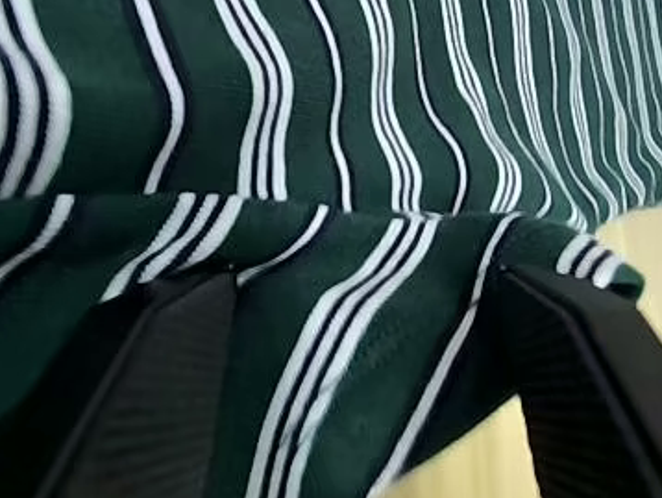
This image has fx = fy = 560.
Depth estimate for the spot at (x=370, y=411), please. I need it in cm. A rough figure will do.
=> 10 cm.
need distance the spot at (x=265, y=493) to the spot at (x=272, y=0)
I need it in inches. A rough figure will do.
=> 4 in.
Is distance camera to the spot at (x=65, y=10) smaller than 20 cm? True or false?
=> True.
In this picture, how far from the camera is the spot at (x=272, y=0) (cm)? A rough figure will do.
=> 12 cm.
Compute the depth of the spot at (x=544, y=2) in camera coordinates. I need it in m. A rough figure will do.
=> 0.19 m.
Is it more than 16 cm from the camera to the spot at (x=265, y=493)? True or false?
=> False.
